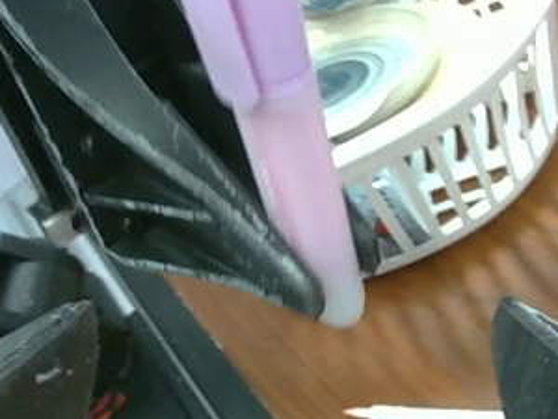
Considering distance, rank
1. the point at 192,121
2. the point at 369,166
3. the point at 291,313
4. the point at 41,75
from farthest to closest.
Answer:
the point at 291,313 > the point at 369,166 > the point at 192,121 > the point at 41,75

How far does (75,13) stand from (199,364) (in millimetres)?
408

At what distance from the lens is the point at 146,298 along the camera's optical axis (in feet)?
2.05

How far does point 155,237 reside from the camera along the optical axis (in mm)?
221

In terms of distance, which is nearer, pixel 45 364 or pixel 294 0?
pixel 45 364

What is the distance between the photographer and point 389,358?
0.49m

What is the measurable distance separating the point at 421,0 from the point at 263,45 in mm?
511

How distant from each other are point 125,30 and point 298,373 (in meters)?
0.35

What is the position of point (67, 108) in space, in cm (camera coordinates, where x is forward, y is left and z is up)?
(20.3, 5.8, 2.8)

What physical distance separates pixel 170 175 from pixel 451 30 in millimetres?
430

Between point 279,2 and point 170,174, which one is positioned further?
point 170,174

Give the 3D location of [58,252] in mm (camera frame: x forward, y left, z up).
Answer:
(508, 152, -30)

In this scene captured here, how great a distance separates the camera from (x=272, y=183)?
0.17 m

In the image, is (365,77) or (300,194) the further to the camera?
(365,77)

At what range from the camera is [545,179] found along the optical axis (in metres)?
0.51

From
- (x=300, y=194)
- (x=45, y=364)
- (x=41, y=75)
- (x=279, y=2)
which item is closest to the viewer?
(x=45, y=364)

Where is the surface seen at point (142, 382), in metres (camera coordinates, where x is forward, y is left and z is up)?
(0.563, 0.105, -0.133)

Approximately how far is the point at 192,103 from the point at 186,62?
0.01m

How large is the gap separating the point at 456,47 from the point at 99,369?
362 millimetres

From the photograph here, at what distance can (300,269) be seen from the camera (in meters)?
0.18

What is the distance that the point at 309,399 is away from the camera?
50.0cm

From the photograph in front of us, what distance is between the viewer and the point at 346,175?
0.39 m

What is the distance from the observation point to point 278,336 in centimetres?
54.1
